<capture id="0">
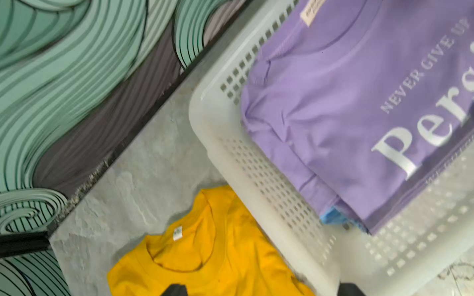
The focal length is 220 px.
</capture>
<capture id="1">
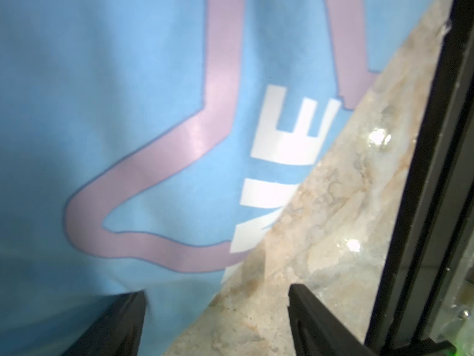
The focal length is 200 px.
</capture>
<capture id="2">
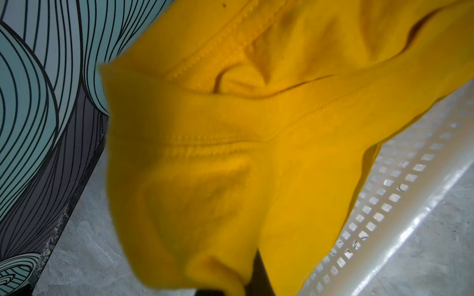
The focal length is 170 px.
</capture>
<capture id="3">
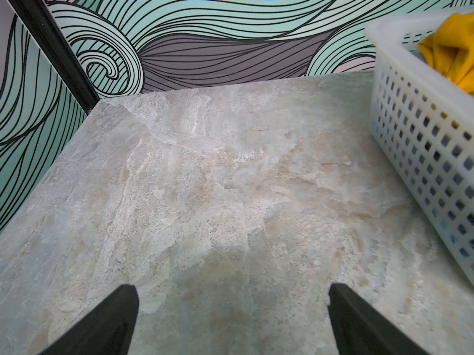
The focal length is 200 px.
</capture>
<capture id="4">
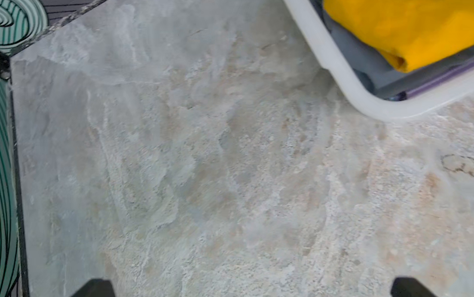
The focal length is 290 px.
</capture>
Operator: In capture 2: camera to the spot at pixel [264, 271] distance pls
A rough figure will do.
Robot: around 68 mm
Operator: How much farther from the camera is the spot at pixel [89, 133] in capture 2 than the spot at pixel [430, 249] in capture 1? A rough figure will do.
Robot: 163 mm
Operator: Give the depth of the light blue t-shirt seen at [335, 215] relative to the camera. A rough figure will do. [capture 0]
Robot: around 248 mm
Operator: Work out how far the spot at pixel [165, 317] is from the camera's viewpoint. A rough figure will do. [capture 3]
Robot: around 147 mm
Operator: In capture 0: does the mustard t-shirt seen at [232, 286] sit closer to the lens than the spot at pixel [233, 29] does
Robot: yes
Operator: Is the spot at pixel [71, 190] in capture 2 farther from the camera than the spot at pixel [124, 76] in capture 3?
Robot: no
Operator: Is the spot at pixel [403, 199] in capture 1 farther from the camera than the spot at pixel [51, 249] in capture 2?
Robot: no
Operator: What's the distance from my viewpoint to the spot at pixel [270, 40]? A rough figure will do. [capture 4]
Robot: around 347 mm
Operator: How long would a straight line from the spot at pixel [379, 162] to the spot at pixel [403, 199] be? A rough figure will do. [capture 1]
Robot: around 34 mm
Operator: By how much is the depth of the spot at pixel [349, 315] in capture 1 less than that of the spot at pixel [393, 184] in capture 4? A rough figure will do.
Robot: 120 mm
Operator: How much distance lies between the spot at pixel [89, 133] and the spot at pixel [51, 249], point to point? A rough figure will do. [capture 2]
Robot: around 268 mm
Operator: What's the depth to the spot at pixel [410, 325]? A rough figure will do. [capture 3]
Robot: around 134 mm
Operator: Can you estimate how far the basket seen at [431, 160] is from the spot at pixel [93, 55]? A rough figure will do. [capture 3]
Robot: around 513 mm
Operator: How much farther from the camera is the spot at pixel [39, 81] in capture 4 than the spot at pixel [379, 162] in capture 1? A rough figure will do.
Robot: 326 mm
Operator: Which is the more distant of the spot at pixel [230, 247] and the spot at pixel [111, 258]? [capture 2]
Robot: the spot at pixel [111, 258]
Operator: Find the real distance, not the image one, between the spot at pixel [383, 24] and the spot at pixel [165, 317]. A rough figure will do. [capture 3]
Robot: around 322 mm
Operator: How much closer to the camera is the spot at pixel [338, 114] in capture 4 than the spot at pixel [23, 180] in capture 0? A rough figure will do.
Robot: 111 mm
